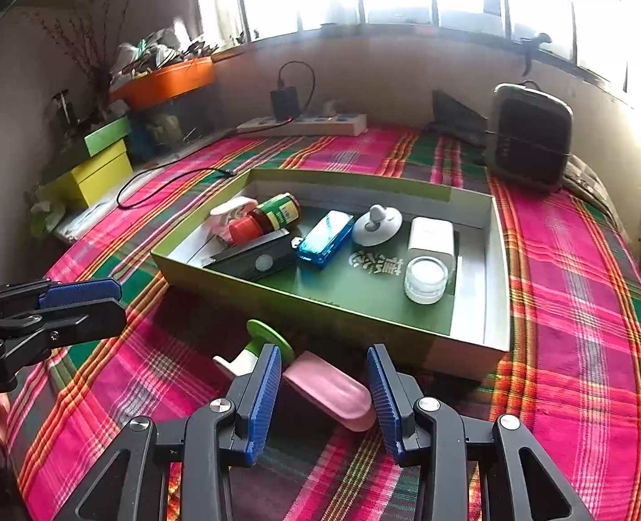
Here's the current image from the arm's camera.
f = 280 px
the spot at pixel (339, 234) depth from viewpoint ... 21 centimetres
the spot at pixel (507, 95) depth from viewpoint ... 23 centimetres
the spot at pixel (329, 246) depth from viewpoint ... 20 centimetres
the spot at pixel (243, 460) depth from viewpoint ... 6 centimetres
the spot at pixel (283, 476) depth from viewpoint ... 10 centimetres
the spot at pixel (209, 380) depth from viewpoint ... 14 centimetres
